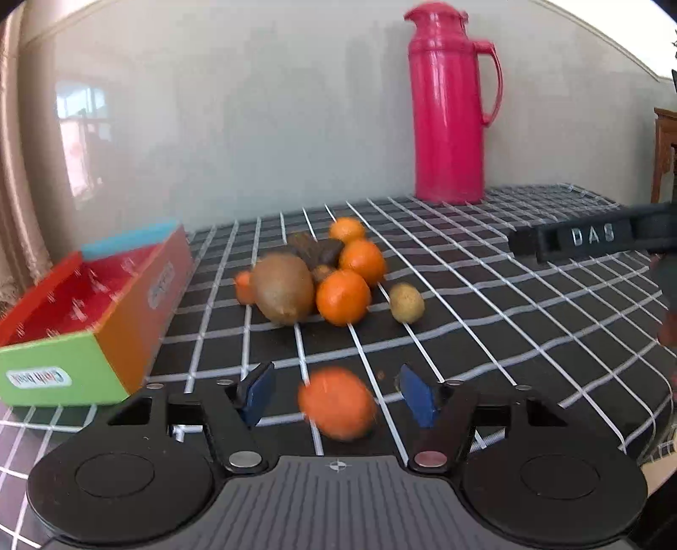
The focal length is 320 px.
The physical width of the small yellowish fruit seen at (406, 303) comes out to 26 mm.
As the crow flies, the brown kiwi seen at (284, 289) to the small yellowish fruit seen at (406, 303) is 88 mm.
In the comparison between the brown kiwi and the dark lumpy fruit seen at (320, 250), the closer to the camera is the brown kiwi.
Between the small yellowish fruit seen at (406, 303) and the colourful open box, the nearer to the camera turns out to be the small yellowish fruit.
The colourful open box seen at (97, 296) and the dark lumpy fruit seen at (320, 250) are 294 mm apart.
